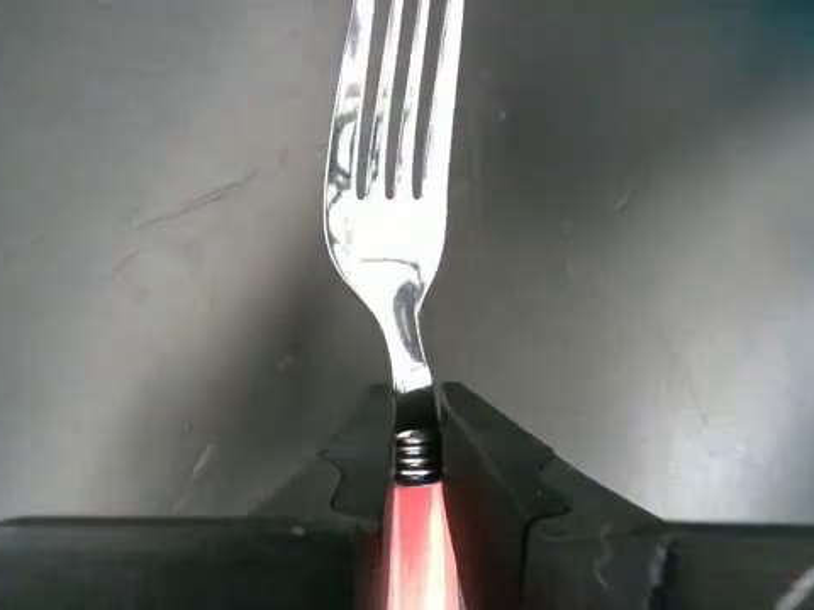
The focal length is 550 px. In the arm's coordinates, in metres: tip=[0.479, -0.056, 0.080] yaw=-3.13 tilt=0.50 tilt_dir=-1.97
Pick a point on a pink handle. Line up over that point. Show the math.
Pink handle: pixel (419, 551)
Going straight down, the gripper lands at: (342, 391)
Offset right in the picture: about 0.000 m
Offset up in the picture: about -0.026 m
Picture right, in the arm's axes = (cos(yaw), sin(yaw)) = (cos(-3.13), sin(-3.13)) = (-1.000, -0.012)
Picture up, in the arm's axes = (-sin(yaw), cos(yaw)) = (0.012, -1.000)
Move = offset right * picture right + offset up * picture up = 0.000 * (-1.000, -0.012) + (-0.026) * (0.012, -1.000) = (0.000, 0.026) m
New position = tip + move = (0.479, -0.056) + (0.000, 0.026) = (0.479, -0.030) m
Length of the move = sqrt(0.000^2 + 0.026^2) = 0.026 m
Already lined up (within 0.02 m)? 0.026 >= 0.02, so no
